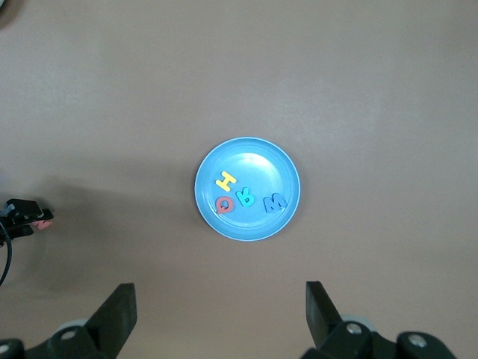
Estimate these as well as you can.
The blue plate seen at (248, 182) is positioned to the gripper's right.
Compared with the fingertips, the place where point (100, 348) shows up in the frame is lower.
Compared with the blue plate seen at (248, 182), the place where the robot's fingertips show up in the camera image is lower.
